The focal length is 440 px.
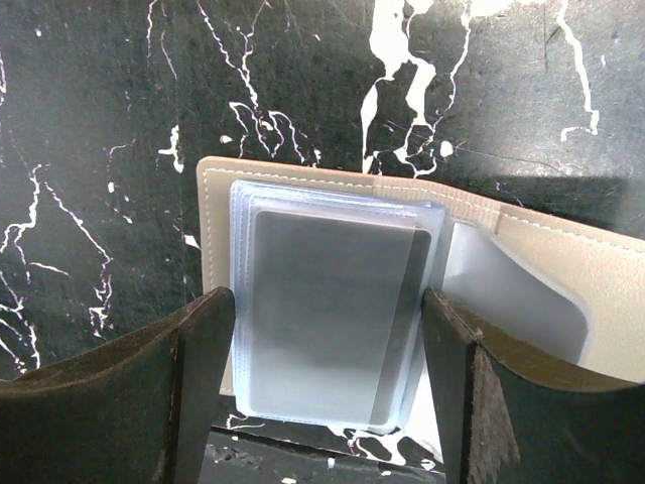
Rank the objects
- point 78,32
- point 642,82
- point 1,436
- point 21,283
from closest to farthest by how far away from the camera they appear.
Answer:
point 1,436 < point 642,82 < point 78,32 < point 21,283

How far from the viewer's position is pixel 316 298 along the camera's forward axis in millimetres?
142

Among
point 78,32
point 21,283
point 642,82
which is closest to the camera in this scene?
point 642,82

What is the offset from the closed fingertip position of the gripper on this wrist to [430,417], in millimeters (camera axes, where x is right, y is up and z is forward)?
(41, -50, 19)

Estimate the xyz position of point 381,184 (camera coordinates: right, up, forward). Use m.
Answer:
(0.019, 0.019, 0.143)

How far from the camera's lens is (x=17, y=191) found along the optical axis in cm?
17.4

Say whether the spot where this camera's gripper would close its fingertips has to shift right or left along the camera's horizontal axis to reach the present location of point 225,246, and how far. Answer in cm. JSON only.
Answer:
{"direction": "left", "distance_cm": 3.7}

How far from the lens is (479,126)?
13.0cm

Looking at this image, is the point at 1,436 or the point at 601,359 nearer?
the point at 1,436

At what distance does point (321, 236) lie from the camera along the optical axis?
13.3cm

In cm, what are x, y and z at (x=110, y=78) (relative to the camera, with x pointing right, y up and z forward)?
(-7.0, 5.4, 14.8)

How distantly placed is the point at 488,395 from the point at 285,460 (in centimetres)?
16.4

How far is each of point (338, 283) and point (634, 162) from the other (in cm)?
9.7

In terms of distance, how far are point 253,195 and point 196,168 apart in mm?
33

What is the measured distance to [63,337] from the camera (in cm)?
20.4

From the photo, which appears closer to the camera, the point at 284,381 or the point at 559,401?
the point at 559,401

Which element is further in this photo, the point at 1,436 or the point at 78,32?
the point at 78,32

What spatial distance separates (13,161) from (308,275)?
0.122m

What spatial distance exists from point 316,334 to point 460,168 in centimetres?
7.1

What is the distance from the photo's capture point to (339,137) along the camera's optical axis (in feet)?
0.461

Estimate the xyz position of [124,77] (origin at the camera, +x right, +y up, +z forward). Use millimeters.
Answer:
(-65, 54, 147)

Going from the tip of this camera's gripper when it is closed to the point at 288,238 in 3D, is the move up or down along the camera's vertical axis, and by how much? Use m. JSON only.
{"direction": "up", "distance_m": 0.020}

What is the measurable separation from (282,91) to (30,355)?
0.178 m

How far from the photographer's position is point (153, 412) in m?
0.087

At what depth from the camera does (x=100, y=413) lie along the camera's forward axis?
0.225 ft

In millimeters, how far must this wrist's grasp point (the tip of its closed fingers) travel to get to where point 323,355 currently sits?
20

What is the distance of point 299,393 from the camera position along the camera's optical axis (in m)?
0.158
